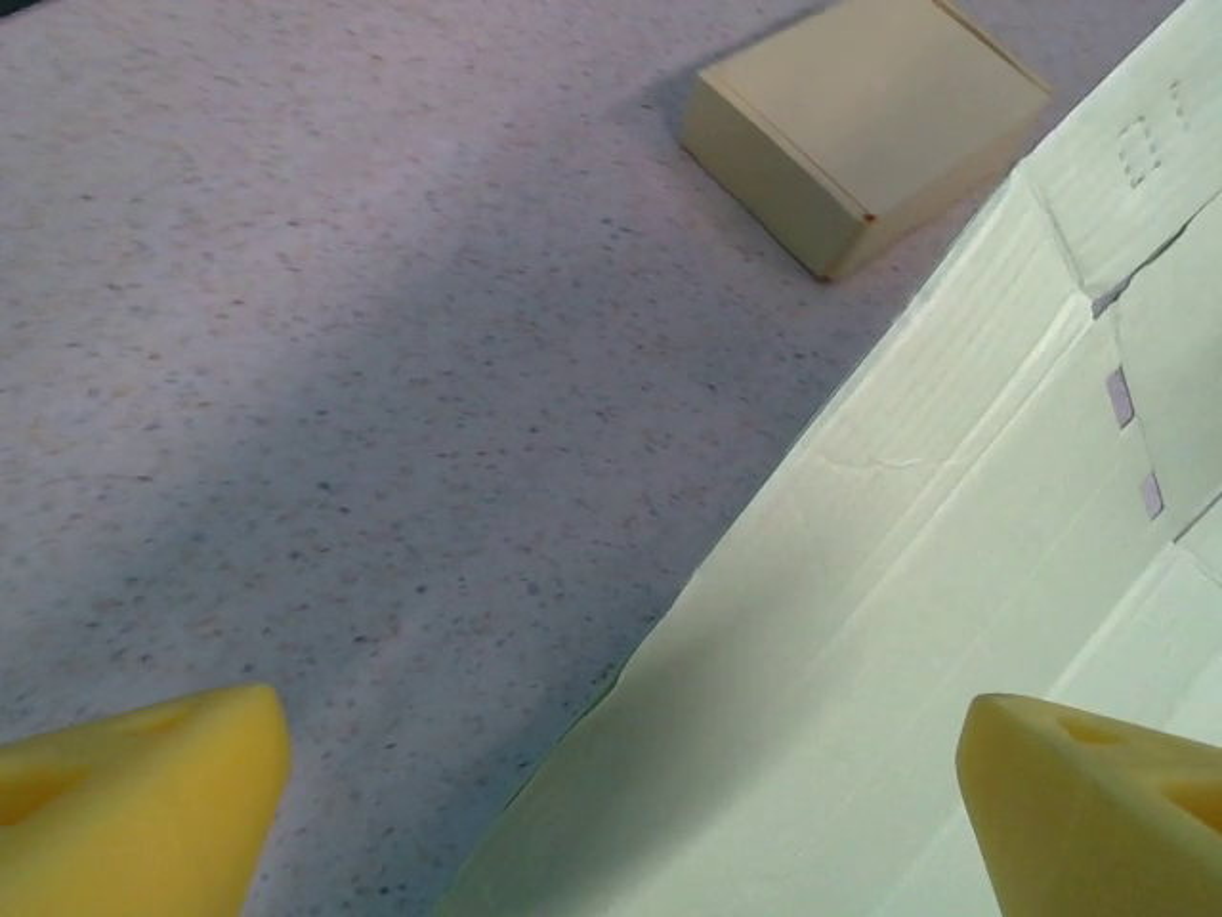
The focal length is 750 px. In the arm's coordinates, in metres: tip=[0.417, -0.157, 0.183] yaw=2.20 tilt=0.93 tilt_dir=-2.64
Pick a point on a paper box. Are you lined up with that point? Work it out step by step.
Paper box: pixel (995, 516)
Spot straight below the gripper: (596, 746)
Offset right in the image ~ 0.080 m
Offset up in the image ~ 0.043 m
Image right, in the arm's axes = (cos(yaw), sin(yaw)) = (cos(2.20), sin(2.20)) = (-0.589, 0.808)
Image up, in the arm's axes = (-sin(yaw), cos(yaw)) = (-0.808, -0.589)
Move = offset right * image right + offset up * image up = 0.080 * (-0.589, 0.808) + 0.043 * (-0.808, -0.589) = (-0.082, 0.039) m
Target = tip + move = (0.417, -0.157) + (-0.082, 0.039) = (0.335, -0.118) m
Length of the move = sqrt((-0.082)**2 + 0.039**2) = 0.091 m
Lined up (within 0.02 m)? 0.091 >= 0.02, so no
